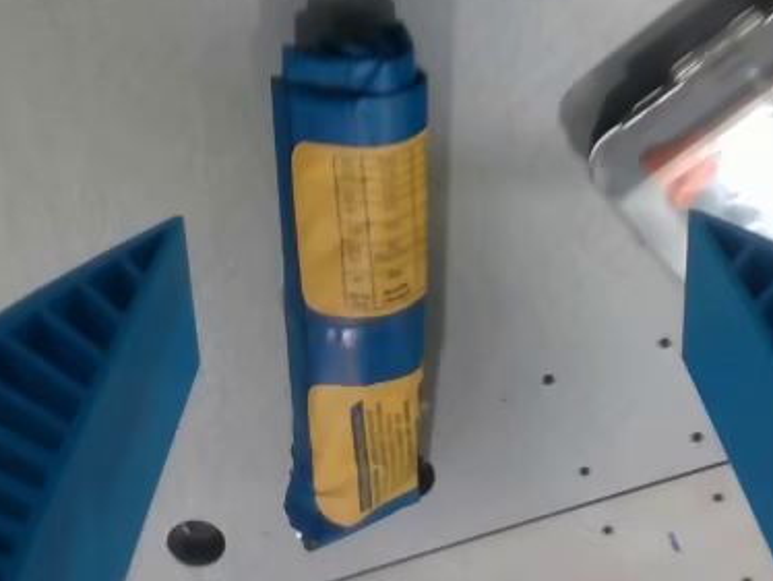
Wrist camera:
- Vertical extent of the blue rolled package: 3.0 cm
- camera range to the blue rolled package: 30.0 cm
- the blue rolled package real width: 3.7 cm
